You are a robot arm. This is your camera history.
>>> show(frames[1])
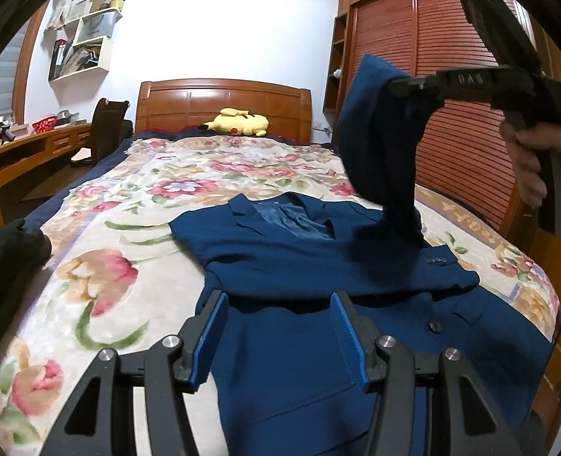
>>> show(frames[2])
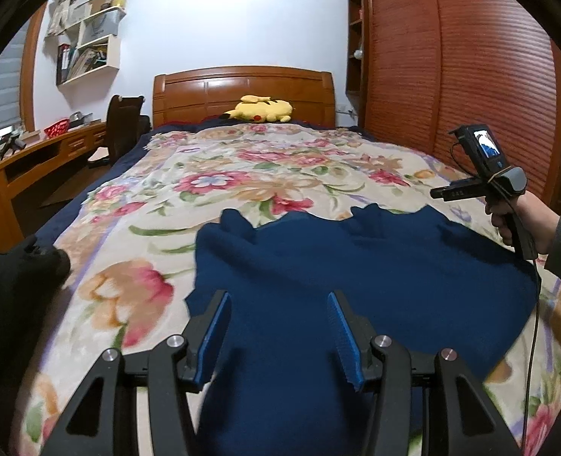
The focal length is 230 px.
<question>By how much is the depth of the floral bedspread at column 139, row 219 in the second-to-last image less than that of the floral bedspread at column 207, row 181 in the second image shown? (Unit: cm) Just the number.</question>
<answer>17.4</answer>
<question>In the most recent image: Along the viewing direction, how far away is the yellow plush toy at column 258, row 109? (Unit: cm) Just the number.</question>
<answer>144.9</answer>
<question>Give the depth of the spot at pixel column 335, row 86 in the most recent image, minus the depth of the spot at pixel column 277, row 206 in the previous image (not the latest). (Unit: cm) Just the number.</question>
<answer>126.3</answer>
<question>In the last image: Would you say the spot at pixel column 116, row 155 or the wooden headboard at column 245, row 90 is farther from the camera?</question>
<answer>wooden headboard at column 245, row 90</answer>
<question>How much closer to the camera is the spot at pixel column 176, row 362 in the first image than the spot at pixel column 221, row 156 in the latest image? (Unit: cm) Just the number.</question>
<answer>79.7</answer>
